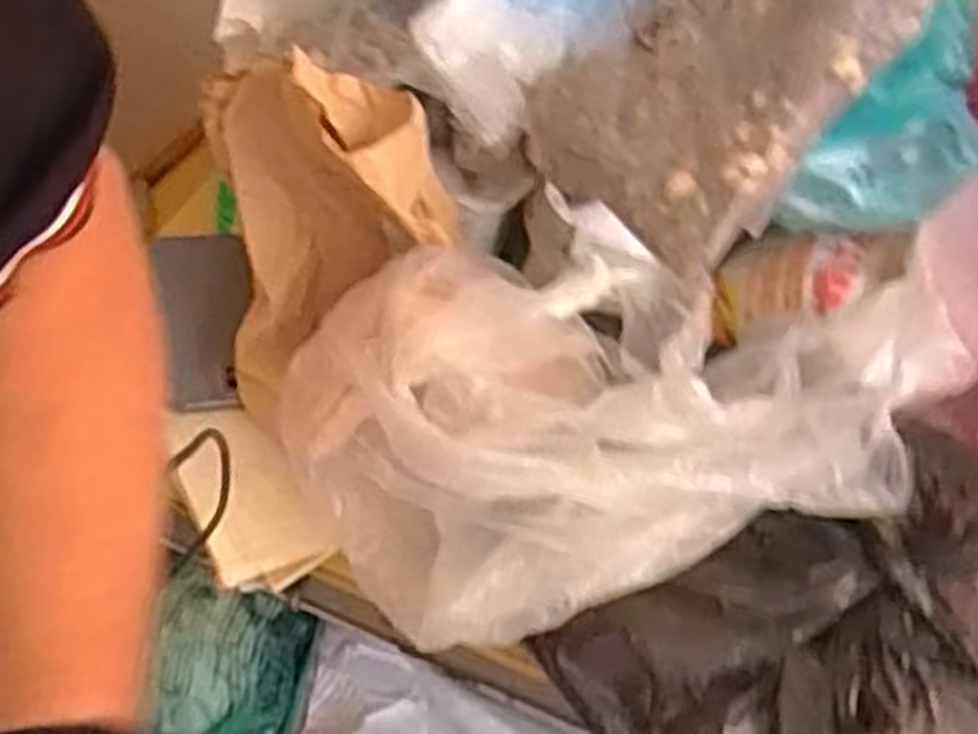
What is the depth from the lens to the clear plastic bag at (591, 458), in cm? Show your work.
Edges: (307, 495), (902, 291)
Physical size parallel to the image plane ~ 38.0 cm
Size in the image = sqrt((902 - 307)**2 + (495 - 291)**2) = 629 px
Focal length ~ 1080 px
Distance = focal length * physical size / size in the image = 1080 * 38.0 / 629 = 65.2 cm
